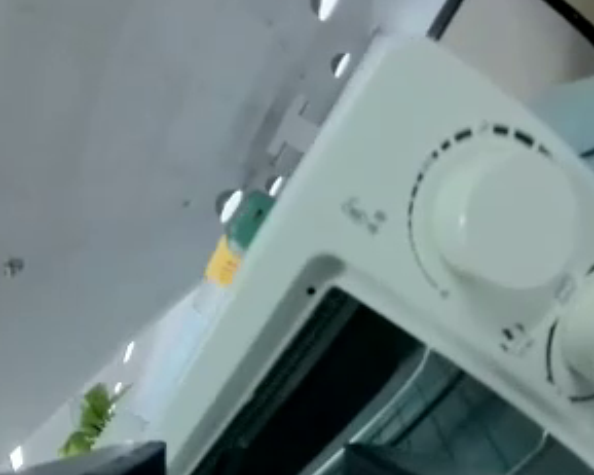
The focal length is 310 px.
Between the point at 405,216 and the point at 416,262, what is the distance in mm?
13

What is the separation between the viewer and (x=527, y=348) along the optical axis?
0.088 meters

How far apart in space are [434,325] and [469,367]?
23 mm

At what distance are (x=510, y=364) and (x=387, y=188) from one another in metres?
0.071

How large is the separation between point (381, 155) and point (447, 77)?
0.103 feet

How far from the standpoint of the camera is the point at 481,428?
238 millimetres

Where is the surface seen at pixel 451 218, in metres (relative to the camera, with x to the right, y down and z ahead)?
(0.042, -0.006, 0.084)

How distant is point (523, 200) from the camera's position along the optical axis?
0.077 meters

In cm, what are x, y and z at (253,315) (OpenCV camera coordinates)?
(-1.3, 2.4, 9.4)

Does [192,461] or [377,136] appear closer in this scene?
[377,136]

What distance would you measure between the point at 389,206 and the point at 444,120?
1.17 inches

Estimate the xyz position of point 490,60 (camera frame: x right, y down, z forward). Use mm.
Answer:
(414, -384, 598)

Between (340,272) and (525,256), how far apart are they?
0.174 feet

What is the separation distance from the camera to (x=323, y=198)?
0.297ft

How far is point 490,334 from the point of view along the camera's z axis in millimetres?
89

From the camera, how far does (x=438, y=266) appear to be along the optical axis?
0.089 meters

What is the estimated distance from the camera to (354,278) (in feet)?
0.353

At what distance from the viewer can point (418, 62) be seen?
86 millimetres

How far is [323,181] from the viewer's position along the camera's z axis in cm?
9.0
